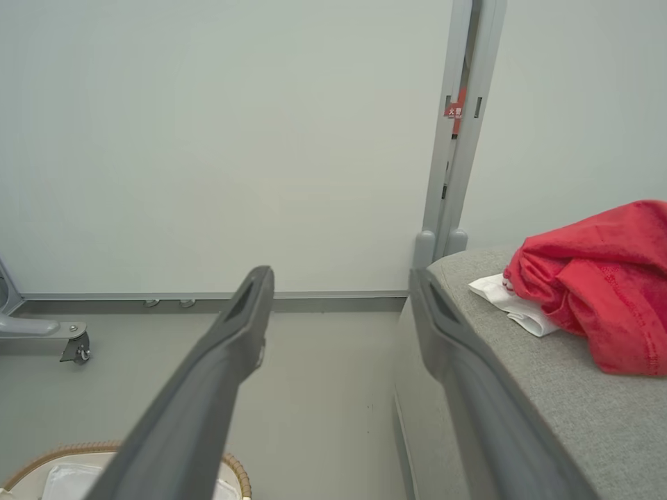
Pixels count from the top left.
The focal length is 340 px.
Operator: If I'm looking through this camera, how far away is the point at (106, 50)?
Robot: 60.2 cm from the camera.
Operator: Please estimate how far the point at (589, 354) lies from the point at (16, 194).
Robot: I get 103.2 cm.
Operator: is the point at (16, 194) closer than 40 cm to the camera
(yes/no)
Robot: no
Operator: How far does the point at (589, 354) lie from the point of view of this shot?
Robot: Maybe 27.7 cm.
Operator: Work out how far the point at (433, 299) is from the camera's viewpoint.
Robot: Depth: 9.5 cm.
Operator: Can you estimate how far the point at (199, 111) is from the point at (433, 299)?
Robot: Roughly 67.9 cm in a straight line.
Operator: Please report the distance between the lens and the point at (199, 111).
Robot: Somewhere near 65.2 cm.
